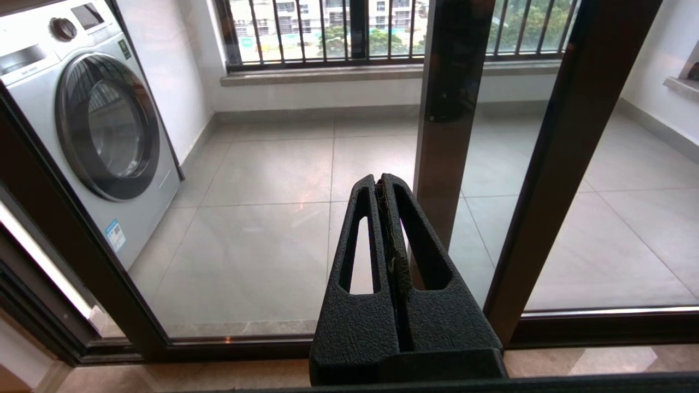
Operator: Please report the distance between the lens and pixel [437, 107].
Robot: About 568 mm from the camera.
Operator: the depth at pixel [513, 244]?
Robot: About 759 mm from the camera.
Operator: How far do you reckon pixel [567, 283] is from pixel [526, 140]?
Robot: My estimate is 789 mm.
